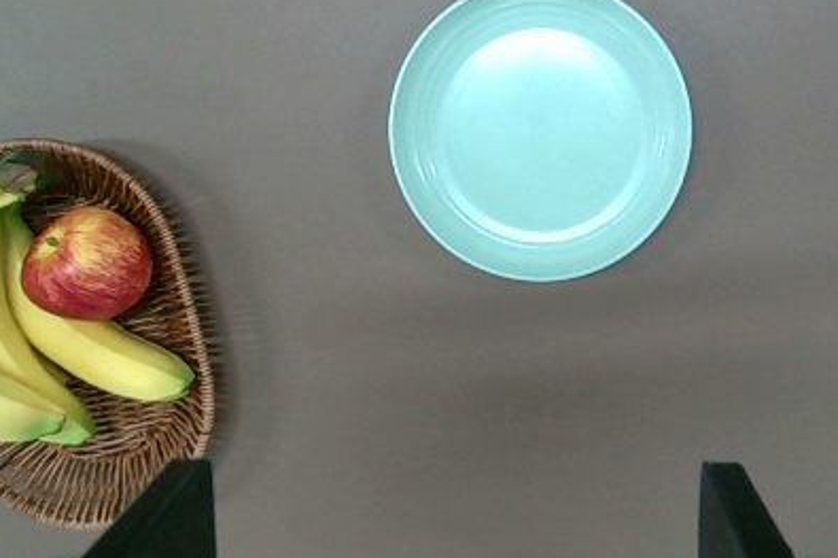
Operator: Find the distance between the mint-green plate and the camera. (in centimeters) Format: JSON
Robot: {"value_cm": 55}
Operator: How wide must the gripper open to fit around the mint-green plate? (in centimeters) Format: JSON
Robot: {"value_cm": 20}
